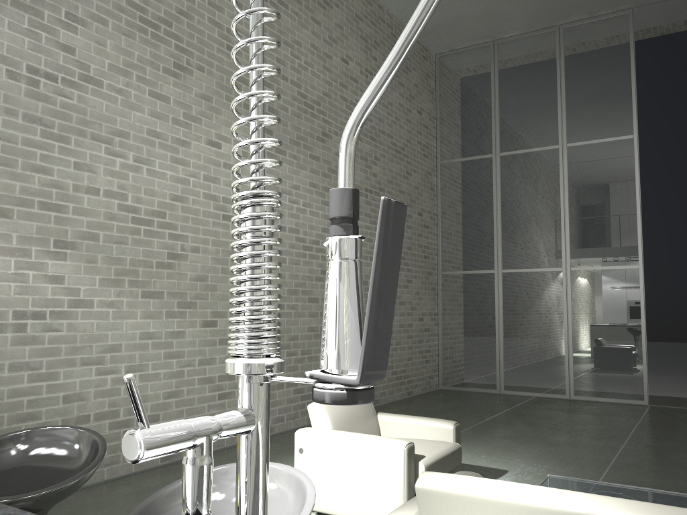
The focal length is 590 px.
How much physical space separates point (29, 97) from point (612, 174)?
7994 millimetres

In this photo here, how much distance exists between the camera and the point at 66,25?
14.8ft

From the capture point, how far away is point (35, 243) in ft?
13.9

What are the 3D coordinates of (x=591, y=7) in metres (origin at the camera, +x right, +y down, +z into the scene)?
(3.80, -3.84, 9.12)

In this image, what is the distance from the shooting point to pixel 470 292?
10122 millimetres

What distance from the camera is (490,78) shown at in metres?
10.2

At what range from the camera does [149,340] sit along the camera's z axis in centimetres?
505

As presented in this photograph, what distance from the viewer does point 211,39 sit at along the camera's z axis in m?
5.85

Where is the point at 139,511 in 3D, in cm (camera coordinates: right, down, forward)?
(-49, 61, 143)

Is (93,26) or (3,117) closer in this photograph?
(3,117)

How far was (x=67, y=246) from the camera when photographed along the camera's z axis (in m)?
4.44

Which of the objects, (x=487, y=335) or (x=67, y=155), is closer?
(x=67, y=155)

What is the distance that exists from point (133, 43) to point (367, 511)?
4125 millimetres

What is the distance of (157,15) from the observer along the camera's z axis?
17.3ft

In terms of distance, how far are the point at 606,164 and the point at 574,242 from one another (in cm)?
128

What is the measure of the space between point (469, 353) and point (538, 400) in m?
1.43

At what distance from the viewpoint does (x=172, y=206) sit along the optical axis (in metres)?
5.34

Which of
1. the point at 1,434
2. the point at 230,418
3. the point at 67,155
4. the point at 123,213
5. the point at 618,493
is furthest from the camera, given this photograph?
the point at 123,213

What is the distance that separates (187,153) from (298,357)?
8.79ft

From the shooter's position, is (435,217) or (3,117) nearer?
(3,117)

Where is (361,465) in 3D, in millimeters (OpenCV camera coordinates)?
(115, 1290, 3698)

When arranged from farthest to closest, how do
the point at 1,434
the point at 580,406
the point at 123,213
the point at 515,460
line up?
the point at 580,406 → the point at 515,460 → the point at 123,213 → the point at 1,434

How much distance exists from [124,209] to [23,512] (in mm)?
4149
